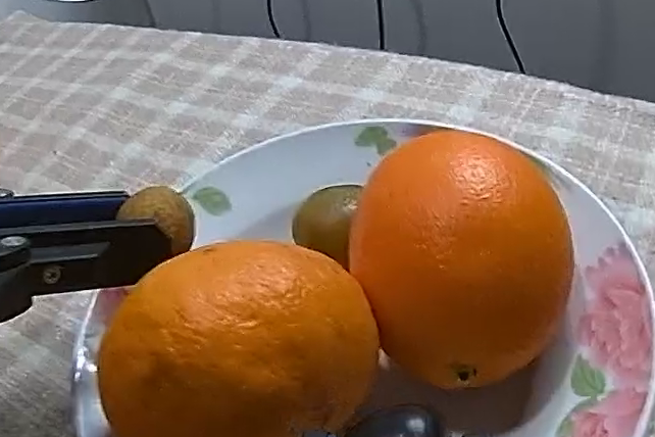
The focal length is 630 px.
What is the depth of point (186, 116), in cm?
31.6
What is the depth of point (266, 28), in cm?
59.1
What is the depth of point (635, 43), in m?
0.437
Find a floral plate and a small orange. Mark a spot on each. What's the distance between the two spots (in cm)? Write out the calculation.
Floral plate: at (566, 429), depth: about 16.3 cm
Small orange: at (459, 240), depth: about 15.6 cm
Gap in the image plane: about 5.9 cm
Depth gap = 16.3 - 15.6 = 0.7 cm
Total distance = sqrt(gap in the image plane^2 + depth gap^2) = sqrt(5.9^2 + 0.7^2) = 5.9 cm
